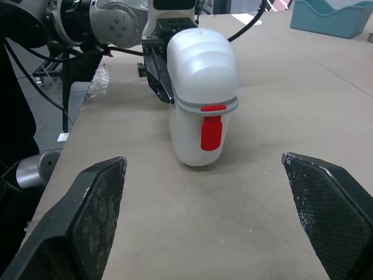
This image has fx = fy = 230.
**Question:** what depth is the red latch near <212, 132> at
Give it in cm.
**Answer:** 15.9 cm

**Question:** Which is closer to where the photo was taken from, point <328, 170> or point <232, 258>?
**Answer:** point <328, 170>

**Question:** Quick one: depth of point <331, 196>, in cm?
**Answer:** 6.9 cm

